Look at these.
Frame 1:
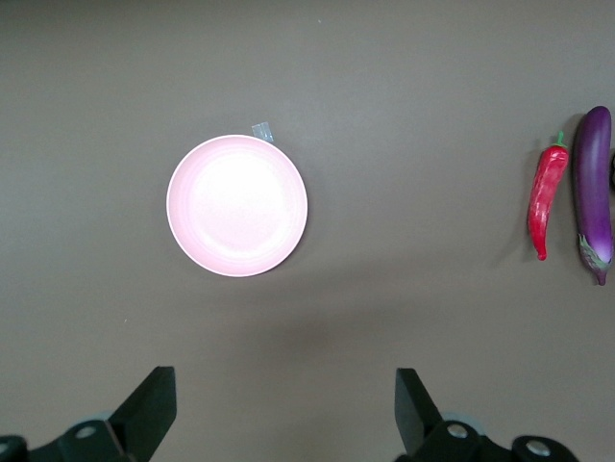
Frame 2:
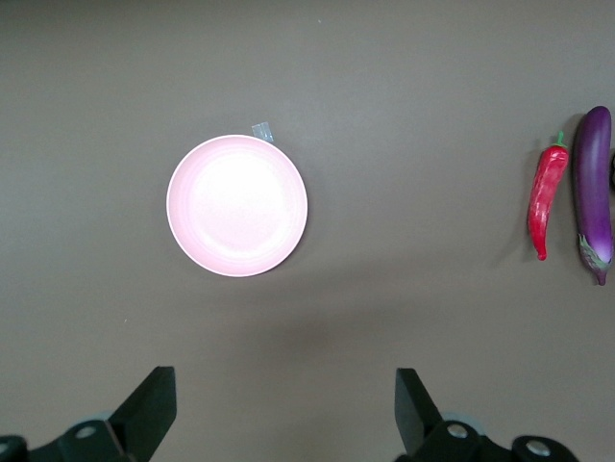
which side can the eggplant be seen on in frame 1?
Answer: right
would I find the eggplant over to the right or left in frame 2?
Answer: right
